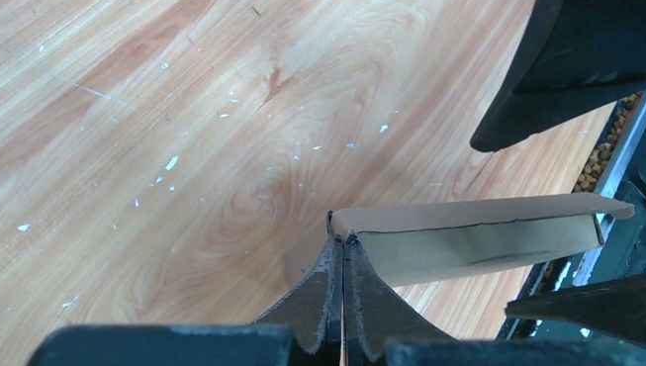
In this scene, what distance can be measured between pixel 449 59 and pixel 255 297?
8.06 inches

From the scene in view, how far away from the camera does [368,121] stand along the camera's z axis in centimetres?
26.6

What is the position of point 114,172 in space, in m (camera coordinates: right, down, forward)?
(-0.102, -0.005, 0.216)

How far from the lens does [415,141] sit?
0.273 m

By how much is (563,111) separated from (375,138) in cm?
11.8

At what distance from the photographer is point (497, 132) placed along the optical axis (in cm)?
17.3

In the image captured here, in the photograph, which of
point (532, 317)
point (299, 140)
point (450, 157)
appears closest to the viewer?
point (532, 317)

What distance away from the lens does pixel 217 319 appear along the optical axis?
0.213 m

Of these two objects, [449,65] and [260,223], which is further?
[449,65]

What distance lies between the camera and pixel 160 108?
230 mm

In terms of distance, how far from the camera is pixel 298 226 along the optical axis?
9.32 inches

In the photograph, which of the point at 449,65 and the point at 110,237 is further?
the point at 449,65

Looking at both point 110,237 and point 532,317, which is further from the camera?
point 110,237

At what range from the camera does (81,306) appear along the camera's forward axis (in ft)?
0.650

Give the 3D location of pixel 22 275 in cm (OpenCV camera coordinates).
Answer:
(-13.3, 4.1, 19.5)

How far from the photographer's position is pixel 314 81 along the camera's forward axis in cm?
26.1

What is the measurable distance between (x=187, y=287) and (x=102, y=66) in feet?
0.397

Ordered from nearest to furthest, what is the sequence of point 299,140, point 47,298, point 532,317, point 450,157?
point 532,317 < point 47,298 < point 299,140 < point 450,157

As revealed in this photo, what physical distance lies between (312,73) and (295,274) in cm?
12.0

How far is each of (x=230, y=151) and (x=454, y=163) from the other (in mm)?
143

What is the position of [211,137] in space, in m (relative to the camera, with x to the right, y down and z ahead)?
(-0.060, -0.025, 0.235)

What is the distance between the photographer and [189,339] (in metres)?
0.034
